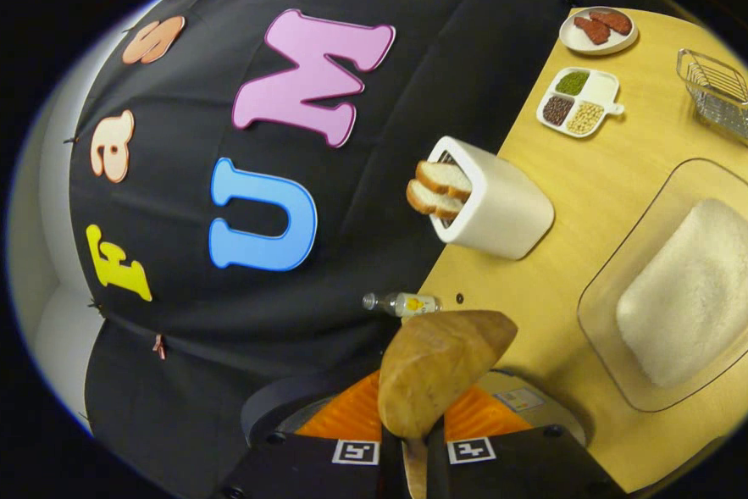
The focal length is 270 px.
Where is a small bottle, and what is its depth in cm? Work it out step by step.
Position in the image: (403, 303)
Opposite edges: (362, 305), (440, 305)
Apparent size = 440 - 362 = 78 px
Actual size: about 18.7 cm
Depth = focal length * actual size / apparent size = 270 * 18.7 / 78 = 64.7 cm
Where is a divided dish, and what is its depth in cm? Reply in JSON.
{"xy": [577, 101], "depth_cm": 35.5}
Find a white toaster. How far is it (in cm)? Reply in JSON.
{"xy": [496, 207], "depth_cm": 35.6}
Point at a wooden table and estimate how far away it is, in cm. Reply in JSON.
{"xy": [611, 198], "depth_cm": 31.0}
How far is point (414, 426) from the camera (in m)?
0.08
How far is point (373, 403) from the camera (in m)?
0.09
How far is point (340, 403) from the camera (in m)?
0.09
